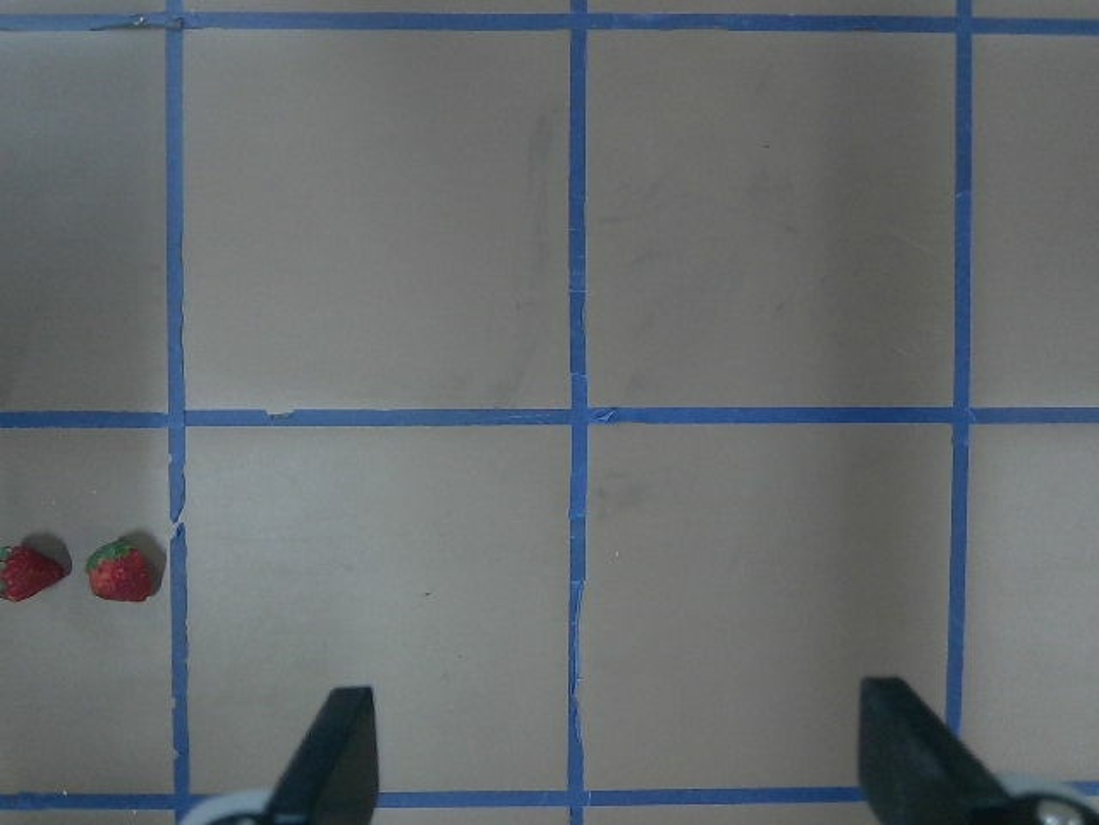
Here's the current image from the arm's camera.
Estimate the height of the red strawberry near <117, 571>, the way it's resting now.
0.026 meters
